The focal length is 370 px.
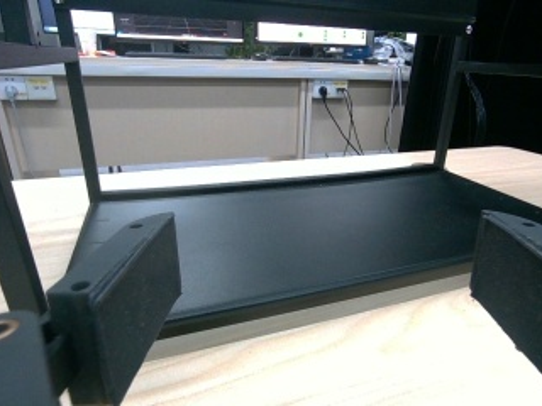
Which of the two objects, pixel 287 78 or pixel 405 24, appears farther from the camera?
pixel 287 78

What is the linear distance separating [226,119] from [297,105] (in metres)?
0.30

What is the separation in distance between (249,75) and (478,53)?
0.80 m

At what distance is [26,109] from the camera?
1291 millimetres

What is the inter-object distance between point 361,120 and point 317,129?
0.699 feet

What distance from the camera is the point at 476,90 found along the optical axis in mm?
1227

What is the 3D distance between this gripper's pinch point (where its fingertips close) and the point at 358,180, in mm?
268

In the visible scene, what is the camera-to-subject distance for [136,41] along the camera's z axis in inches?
63.33

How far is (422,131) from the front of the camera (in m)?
1.41

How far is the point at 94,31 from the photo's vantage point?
1.59 meters

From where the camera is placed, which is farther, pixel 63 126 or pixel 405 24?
pixel 63 126

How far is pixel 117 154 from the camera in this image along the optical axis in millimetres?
1443

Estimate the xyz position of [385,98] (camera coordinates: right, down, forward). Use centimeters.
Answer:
(51.5, -46.8, 161.9)

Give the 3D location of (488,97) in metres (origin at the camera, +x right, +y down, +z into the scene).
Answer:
(0.780, -0.380, 1.260)

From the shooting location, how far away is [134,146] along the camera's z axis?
144.4 centimetres

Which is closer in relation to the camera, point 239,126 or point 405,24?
point 405,24

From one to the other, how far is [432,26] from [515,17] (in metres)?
1.06

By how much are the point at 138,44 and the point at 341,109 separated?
92.6 cm

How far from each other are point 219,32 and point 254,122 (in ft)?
1.67

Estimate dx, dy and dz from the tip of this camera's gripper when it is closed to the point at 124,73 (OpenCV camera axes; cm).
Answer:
(-50.6, -44.2, 115.3)

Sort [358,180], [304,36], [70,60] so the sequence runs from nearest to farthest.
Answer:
1. [70,60]
2. [358,180]
3. [304,36]

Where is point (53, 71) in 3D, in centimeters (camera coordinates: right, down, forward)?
(-70.6, -42.8, 124.3)

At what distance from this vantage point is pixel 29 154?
136.2cm

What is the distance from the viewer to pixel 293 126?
1.57 metres

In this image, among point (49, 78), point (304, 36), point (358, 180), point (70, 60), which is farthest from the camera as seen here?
point (304, 36)

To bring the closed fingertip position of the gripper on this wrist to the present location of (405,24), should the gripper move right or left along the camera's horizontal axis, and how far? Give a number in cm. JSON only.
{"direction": "right", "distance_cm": 10.3}
